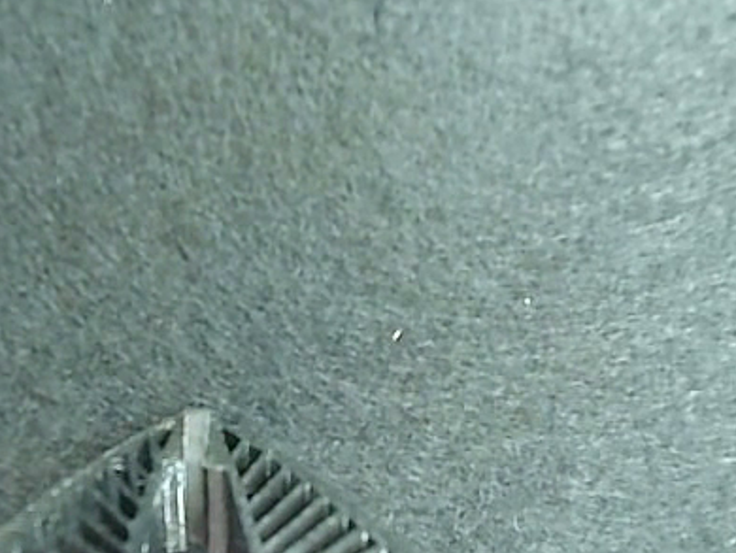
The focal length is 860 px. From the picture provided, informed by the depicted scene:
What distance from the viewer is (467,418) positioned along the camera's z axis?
0.416 feet

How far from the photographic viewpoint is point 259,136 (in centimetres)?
11.3

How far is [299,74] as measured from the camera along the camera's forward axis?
0.112m

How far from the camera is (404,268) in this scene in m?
0.121

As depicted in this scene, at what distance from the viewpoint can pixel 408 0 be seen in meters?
0.112

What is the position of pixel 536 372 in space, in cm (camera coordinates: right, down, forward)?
(2.4, 1.4, 12.8)

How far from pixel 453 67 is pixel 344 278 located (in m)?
0.032

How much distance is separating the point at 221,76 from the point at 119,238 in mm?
25

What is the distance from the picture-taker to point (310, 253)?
118 millimetres

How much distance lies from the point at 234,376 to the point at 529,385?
1.70 inches

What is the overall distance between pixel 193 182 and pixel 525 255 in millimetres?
48

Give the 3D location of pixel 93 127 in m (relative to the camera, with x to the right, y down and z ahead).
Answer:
(-0.035, -0.019, 0.107)

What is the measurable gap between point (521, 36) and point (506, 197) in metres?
0.021

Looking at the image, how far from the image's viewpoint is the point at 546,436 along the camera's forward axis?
131 mm

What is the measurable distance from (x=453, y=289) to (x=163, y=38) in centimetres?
5.2

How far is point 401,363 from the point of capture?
12.3 centimetres

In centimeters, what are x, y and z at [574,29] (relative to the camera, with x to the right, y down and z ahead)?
(2.7, -3.3, 11.9)

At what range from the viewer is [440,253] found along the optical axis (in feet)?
0.399
